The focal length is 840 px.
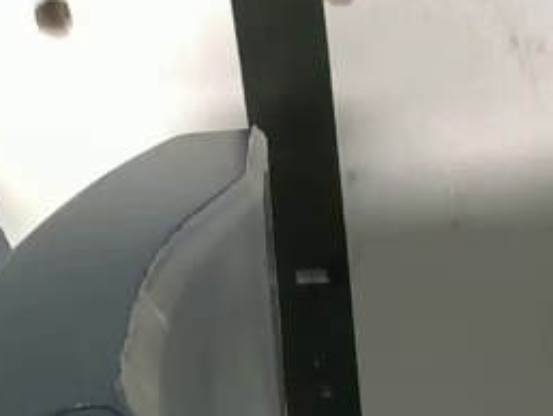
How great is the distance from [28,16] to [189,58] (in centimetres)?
3.7

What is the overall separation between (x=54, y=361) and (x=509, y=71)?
0.136 m

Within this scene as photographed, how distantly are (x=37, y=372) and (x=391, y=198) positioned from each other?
131mm

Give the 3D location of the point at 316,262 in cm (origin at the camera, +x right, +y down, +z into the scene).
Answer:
(1.0, 1.4, 20.7)

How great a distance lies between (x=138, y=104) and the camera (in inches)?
7.62

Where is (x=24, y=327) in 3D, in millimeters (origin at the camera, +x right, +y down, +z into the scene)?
(-26, 12, 86)

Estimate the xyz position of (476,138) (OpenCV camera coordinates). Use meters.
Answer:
(0.046, -0.016, 0.193)

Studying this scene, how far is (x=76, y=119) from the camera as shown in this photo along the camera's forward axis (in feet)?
0.642

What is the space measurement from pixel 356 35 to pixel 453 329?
79 millimetres

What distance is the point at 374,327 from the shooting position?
214 millimetres

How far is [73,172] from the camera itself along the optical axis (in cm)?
20.1

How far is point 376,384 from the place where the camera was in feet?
0.725

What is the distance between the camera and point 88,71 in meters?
0.191

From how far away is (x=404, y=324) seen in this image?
213mm

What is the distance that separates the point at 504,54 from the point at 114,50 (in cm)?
8.7

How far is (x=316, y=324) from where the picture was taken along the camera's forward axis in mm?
215

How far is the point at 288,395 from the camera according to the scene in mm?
226
